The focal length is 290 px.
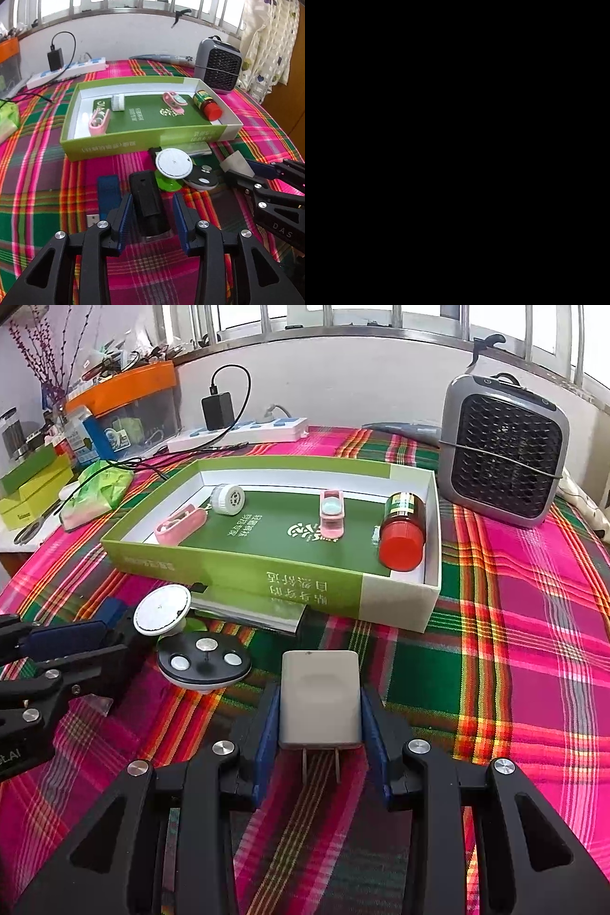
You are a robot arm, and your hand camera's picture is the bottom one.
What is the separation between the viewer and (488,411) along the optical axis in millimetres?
153

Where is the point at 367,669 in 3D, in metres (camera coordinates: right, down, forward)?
(0.030, 0.029, 0.136)

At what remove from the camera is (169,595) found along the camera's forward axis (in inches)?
5.44

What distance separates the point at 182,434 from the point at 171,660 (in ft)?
1.700

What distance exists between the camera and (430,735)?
111 millimetres

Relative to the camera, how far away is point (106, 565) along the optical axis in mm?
219

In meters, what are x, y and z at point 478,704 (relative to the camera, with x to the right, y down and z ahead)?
(0.084, 0.045, 0.116)

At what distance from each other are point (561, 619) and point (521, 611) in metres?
0.039

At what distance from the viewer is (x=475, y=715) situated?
11.3 centimetres

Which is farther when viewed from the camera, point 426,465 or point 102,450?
point 102,450

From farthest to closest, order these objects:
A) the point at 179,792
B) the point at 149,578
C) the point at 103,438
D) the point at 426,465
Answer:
the point at 103,438
the point at 426,465
the point at 149,578
the point at 179,792

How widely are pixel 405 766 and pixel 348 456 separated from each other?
350mm

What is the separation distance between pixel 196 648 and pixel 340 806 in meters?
0.094

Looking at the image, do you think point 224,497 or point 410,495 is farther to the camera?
point 224,497

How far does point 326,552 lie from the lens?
0.637 ft

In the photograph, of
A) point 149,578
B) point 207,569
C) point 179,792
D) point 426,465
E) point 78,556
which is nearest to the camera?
point 179,792

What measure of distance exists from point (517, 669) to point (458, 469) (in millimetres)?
173

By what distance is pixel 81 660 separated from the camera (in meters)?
0.100

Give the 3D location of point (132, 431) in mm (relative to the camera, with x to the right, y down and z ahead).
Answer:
(-395, -408, 474)

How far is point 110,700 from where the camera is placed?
0.128 m

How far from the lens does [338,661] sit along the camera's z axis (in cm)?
11.6

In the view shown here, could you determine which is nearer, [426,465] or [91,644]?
[91,644]

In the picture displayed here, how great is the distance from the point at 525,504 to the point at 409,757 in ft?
0.784
